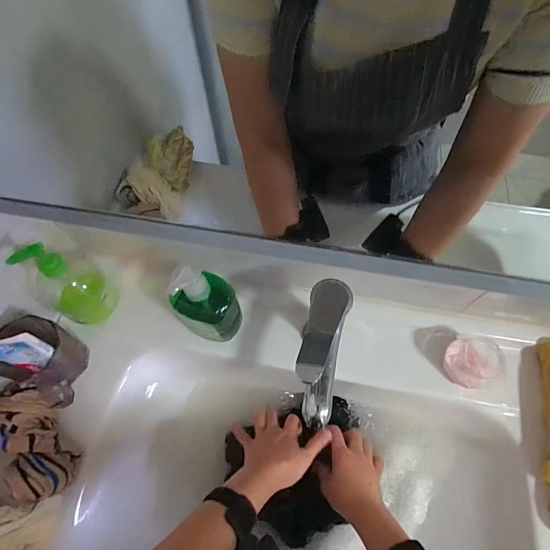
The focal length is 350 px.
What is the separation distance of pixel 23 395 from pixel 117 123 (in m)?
0.424

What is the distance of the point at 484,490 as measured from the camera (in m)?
0.471

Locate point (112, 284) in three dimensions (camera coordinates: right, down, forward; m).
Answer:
(-0.249, 0.014, 0.537)

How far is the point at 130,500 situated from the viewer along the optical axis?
0.496 meters

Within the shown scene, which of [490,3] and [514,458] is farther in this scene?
[514,458]

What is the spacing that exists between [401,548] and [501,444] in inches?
8.10

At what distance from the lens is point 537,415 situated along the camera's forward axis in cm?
46.9

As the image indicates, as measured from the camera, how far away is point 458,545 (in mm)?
466

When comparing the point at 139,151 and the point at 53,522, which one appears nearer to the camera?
the point at 53,522

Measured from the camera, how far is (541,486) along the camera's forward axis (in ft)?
1.408

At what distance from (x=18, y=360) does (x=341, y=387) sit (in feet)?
1.466

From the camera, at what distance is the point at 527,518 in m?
0.428

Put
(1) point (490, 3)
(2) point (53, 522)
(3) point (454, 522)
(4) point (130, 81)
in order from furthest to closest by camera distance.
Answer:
1. (4) point (130, 81)
2. (3) point (454, 522)
3. (2) point (53, 522)
4. (1) point (490, 3)

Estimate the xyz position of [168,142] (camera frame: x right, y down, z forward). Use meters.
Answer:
(-0.192, -0.239, 0.631)

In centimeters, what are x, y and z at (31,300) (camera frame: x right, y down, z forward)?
(-33.3, 3.5, 47.7)

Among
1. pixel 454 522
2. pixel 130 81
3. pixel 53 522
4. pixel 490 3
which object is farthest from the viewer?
pixel 130 81

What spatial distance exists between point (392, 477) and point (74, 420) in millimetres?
469

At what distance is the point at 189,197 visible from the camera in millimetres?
625

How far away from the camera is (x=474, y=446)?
49.3cm

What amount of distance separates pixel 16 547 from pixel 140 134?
61.4 cm

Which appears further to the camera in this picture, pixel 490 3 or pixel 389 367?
pixel 389 367

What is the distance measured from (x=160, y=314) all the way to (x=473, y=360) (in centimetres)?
47.0

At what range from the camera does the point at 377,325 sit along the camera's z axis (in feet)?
1.828
